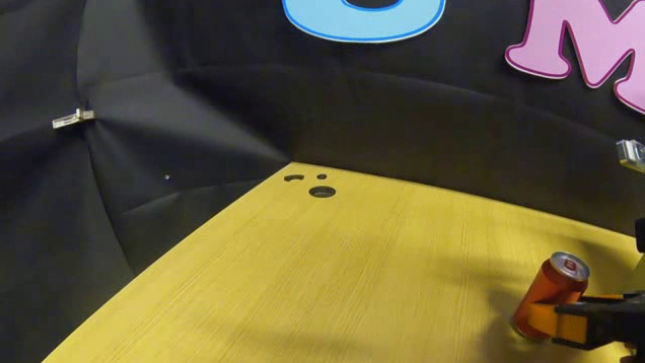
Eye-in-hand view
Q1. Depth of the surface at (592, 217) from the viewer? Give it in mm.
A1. about 511mm

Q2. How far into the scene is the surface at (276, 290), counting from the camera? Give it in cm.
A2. about 37.7cm

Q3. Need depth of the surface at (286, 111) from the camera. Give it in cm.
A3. about 66.2cm

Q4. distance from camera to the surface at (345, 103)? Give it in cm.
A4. about 61.5cm

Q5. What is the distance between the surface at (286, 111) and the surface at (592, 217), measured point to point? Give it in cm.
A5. about 69.3cm

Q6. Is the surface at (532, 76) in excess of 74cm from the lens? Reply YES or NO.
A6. NO

